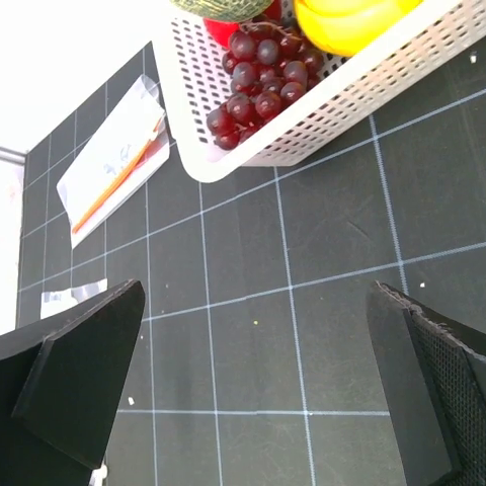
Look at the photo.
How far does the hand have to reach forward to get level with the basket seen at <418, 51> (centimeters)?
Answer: approximately 17.7 centimeters
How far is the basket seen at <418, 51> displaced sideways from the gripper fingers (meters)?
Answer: right by 0.105 meters
